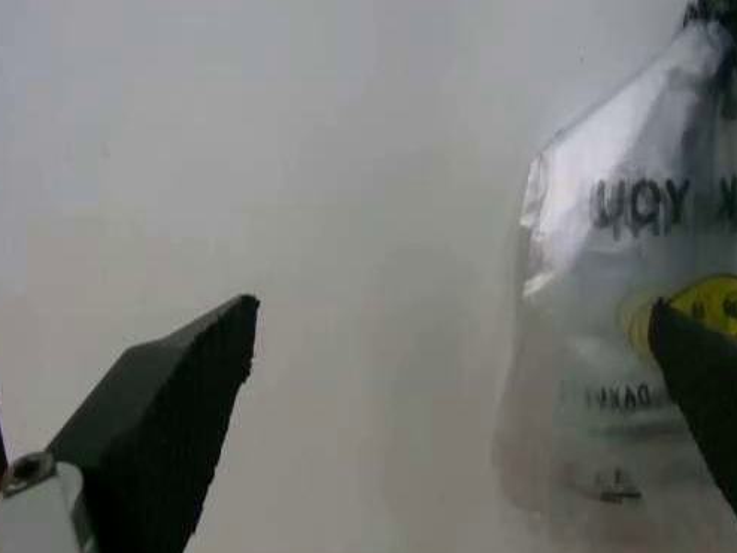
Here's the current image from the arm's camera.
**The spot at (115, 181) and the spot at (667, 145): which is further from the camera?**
The spot at (115, 181).

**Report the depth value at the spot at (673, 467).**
43.2 centimetres.

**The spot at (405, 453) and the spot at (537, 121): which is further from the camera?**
The spot at (405, 453).

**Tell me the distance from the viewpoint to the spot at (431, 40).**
46.4 centimetres.

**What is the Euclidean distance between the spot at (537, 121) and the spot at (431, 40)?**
11.6 centimetres.

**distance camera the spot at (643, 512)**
43.8 centimetres.

